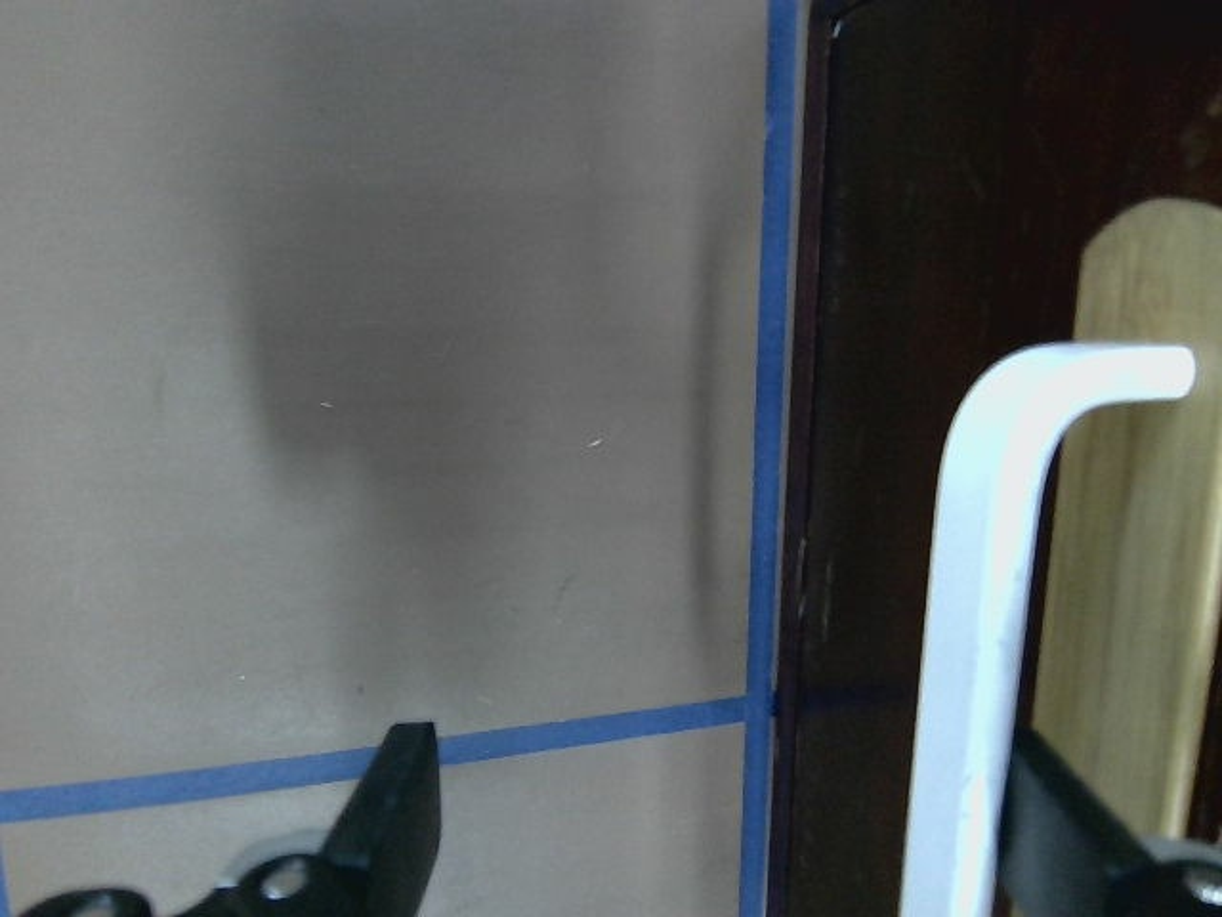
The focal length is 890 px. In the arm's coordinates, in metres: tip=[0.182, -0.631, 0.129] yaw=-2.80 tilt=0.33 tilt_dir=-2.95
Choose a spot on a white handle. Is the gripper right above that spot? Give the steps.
White handle: at (974, 650)
Going straight down, the gripper lands at: (537, 482)
Error right in the picture ≈ 0.033 m
Error up in the picture ≈ 0.015 m, after correcting for the viewing angle (in raw pixels, the point is below the landing spot)
Picture right, in the arm's axes = (cos(yaw), sin(yaw)) = (cos(-2.80), sin(-2.80)) = (-0.942, -0.335)
Picture up, in the arm's axes = (-sin(yaw), cos(yaw)) = (0.335, -0.942)
Move = error right × picture right + error up × picture up = 0.033 × (-0.942, -0.335) + 0.015 × (0.335, -0.942) = (-0.026, -0.025) m
Target = tip + move = (0.182, -0.631) + (-0.026, -0.025) = (0.156, -0.656) m
Distance to move = √((-0.026)² + (-0.025)²) = 0.036 m
Lined up (within 0.02 m)? 0.036 ≥ 0.02, so no
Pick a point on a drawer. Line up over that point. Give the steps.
Drawer: at (1146, 574)
Going straight down, the gripper lands at: (537, 482)
Error right in the picture ≈ 0.076 m
Error up in the picture ≈ 0.017 m, after correcting for the viewing angle (in raw pixels, the point is below the landing spot)
Picture right, in the arm's axes = (cos(yaw), sin(yaw)) = (cos(-2.80), sin(-2.80)) = (-0.942, -0.335)
Picture up, in the arm's axes = (-sin(yaw), cos(yaw)) = (0.335, -0.942)
Move = error right × picture right + error up × picture up = 0.076 × (-0.942, -0.335) + 0.017 × (0.335, -0.942) = (-0.066, -0.041) m
Target = tip + move = (0.182, -0.631) + (-0.066, -0.041) = (0.116, -0.672) m
Distance to move = √((-0.066)² + (-0.041)²) = 0.078 m
Lined up before moving (within 0.02 m)? 0.078 ≥ 0.02, so no
